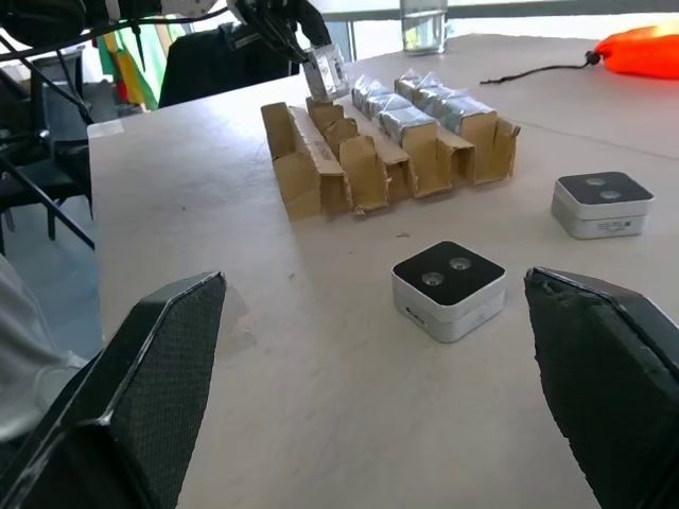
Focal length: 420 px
Is point (608, 345) or point (195, 267) the nearer one?
point (608, 345)
For point (313, 320) and point (541, 92), which is farther from the camera?
point (541, 92)
Estimate depth: point (244, 381).
18.3 cm
What is the range offset of point (398, 153) behind point (320, 460)?
14.0 cm
